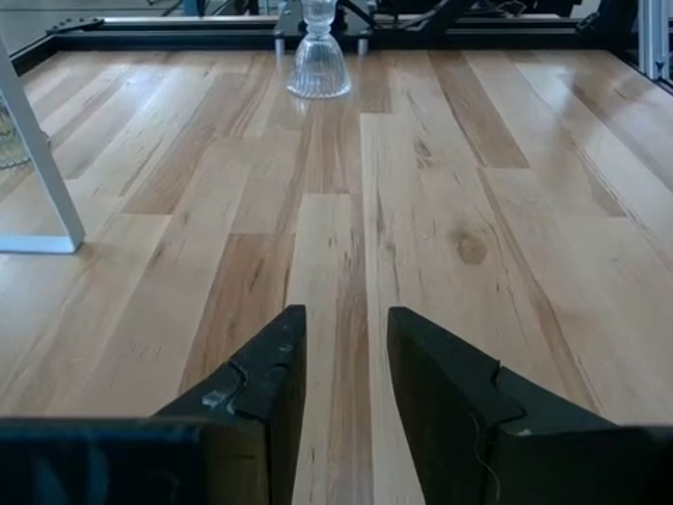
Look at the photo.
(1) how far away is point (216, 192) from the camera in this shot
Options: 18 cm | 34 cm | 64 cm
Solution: 34 cm
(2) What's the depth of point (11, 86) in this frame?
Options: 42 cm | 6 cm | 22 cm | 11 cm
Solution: 22 cm
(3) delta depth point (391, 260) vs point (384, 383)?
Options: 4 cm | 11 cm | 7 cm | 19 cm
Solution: 7 cm
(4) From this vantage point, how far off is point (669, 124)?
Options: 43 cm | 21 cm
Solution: 43 cm
